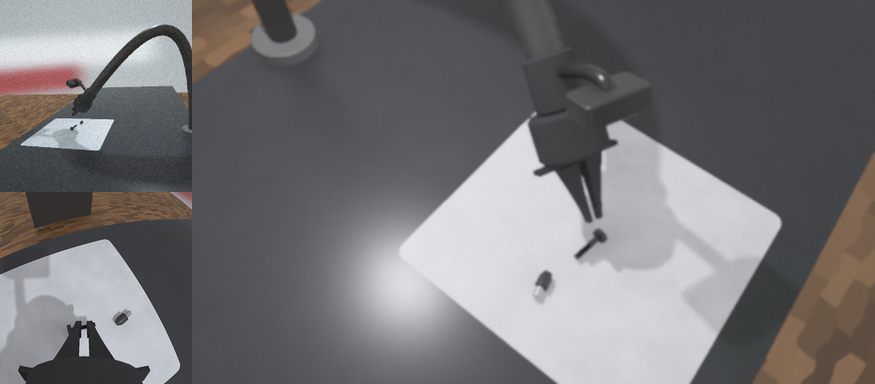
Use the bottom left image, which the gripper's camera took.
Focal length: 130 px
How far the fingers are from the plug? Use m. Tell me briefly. About 0.090 meters.
